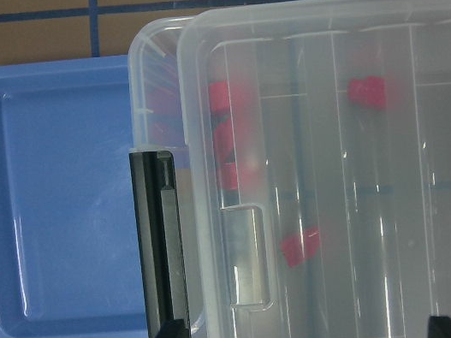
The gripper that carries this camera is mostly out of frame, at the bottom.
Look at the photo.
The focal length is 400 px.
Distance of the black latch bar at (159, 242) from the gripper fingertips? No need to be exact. 17 cm.
